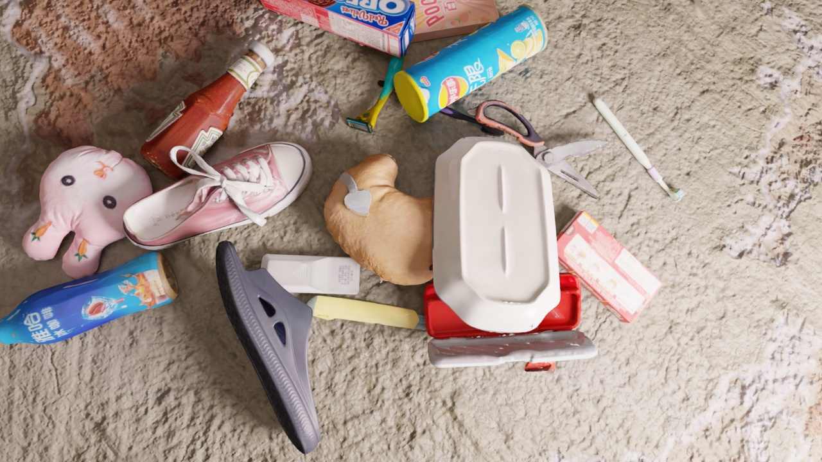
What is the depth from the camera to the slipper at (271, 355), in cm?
70.6
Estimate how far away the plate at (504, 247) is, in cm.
72.4
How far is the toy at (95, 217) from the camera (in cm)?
70.8
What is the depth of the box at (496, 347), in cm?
72.4
